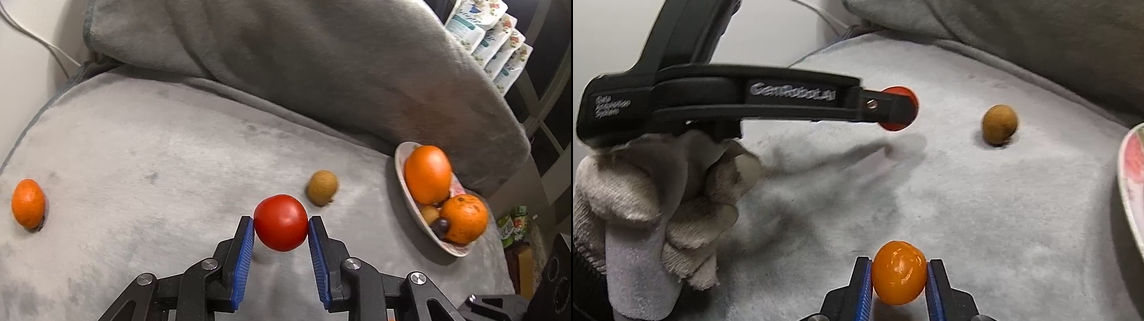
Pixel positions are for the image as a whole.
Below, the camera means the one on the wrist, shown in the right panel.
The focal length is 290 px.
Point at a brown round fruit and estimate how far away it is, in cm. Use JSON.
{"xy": [999, 125], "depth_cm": 19.4}
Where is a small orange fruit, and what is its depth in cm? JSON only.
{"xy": [897, 277], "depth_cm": 11.1}
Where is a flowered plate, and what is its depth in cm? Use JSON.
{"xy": [1132, 197], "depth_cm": 12.4}
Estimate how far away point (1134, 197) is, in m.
0.125
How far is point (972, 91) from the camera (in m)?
0.255
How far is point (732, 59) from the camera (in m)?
0.331
